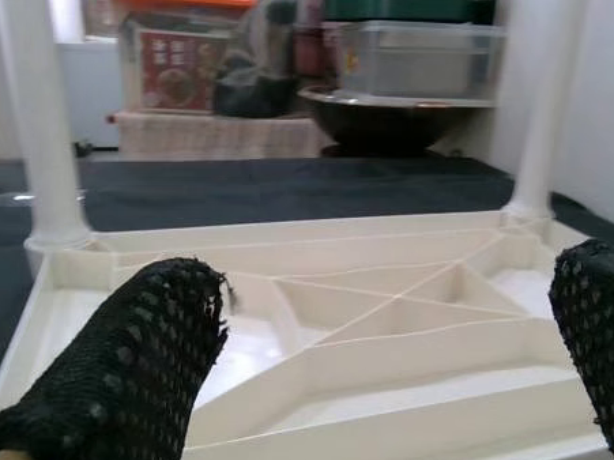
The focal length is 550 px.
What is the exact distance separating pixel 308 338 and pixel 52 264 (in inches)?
8.79

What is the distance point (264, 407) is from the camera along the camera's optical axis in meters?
0.290

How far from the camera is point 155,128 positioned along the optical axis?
1304 millimetres

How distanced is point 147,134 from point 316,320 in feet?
3.364

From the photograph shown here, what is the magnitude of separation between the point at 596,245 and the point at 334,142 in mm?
1066

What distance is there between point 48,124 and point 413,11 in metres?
0.718

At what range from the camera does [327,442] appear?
253 mm

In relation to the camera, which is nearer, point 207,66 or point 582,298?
point 582,298

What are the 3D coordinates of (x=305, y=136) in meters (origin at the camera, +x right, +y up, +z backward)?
(-0.001, 0.224, -1.336)

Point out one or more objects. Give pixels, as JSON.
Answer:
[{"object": "ribbed underside", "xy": [377, 330]}]

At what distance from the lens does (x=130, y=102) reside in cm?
132.9

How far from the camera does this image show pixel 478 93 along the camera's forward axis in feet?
3.375

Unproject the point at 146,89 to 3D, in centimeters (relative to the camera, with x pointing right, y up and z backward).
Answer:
(-37.1, 32.7, -131.4)

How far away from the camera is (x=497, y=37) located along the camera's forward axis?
38.82 inches

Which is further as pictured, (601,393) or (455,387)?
(455,387)

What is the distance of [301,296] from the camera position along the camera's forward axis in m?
0.403

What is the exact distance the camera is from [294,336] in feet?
1.143

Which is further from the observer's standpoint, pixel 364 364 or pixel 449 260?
pixel 449 260
